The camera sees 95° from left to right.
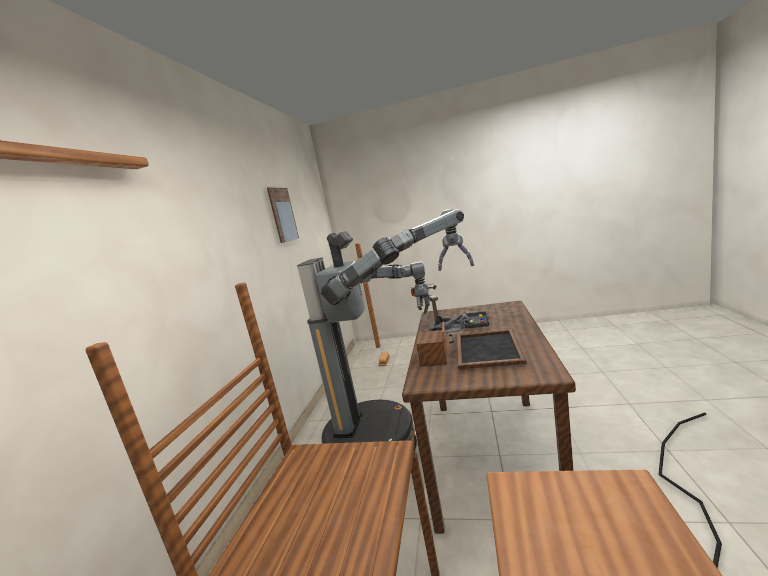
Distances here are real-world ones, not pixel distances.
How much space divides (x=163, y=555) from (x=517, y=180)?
3.905 meters

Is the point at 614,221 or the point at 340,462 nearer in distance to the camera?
the point at 340,462

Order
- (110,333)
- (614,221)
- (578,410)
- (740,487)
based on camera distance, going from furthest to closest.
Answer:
(614,221) → (578,410) → (740,487) → (110,333)

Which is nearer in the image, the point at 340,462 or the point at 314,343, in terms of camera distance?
the point at 340,462

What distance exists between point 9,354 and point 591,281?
4.338 m

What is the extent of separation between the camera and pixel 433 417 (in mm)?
2629

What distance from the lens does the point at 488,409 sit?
2.600 metres

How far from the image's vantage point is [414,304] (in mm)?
4197

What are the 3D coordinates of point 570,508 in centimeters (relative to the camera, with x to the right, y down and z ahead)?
(53.8, 63.6, 101.1)

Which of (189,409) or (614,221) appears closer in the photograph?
(189,409)

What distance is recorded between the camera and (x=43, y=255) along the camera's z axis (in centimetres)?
124.3

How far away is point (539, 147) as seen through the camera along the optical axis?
353.3 centimetres

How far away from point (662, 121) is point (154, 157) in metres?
4.170

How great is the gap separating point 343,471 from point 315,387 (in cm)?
194.9

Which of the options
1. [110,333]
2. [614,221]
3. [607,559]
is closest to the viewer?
[607,559]

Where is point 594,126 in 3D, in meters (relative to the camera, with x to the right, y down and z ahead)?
(2.043, -1.567, 3.401)

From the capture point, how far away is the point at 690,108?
3.227m

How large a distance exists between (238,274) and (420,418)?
1506 millimetres

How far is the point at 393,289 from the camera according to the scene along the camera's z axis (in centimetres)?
419.8

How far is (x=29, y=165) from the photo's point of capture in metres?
1.238

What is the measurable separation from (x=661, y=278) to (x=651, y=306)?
31.0 cm

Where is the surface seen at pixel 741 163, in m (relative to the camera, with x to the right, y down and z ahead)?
(3.110, -1.083, 3.049)

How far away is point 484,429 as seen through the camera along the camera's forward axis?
7.852 feet
